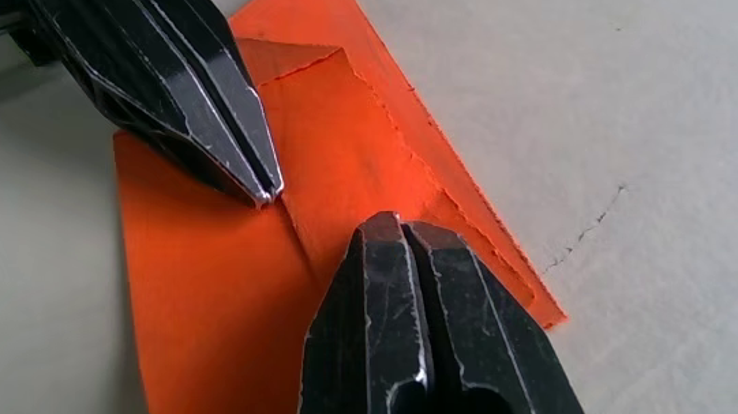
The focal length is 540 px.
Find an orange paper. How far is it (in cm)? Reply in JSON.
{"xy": [228, 275], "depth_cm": 10.1}
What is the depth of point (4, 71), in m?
0.14
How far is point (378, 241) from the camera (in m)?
0.09
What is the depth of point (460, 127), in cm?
12.7
